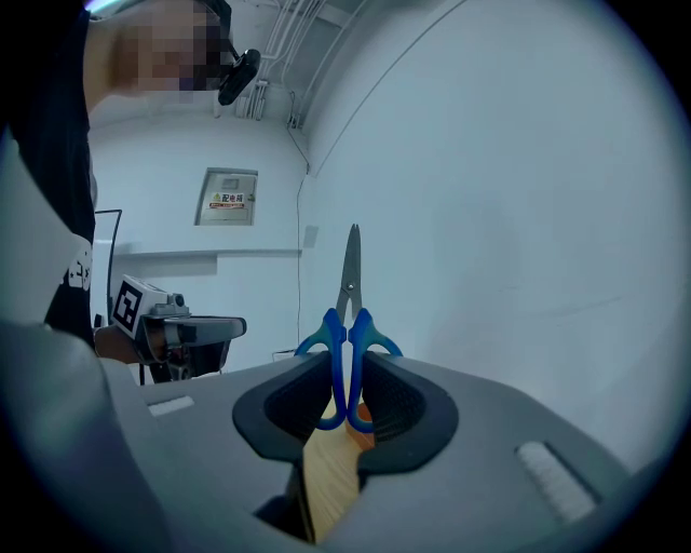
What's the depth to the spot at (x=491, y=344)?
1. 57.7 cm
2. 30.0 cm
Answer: 2
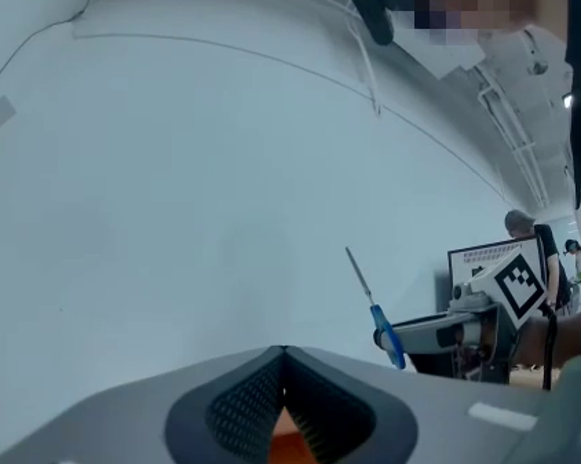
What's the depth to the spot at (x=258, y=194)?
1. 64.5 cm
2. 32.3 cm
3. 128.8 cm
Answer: 1
